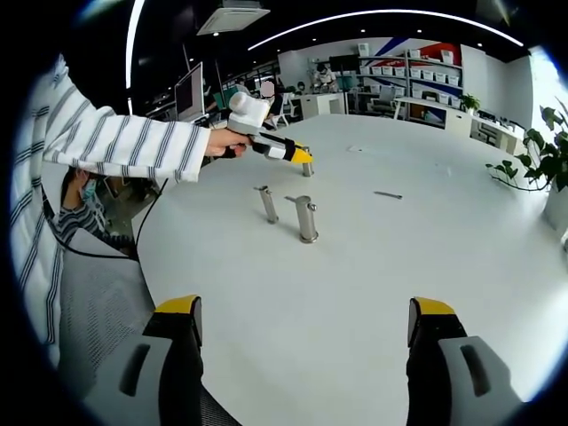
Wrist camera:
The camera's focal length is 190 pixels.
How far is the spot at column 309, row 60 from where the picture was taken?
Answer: 4127 mm
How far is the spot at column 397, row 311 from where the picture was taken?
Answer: 160 mm
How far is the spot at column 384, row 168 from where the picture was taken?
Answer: 398 mm
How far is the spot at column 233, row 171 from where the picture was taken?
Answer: 521 mm
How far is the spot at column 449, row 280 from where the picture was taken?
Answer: 165 mm
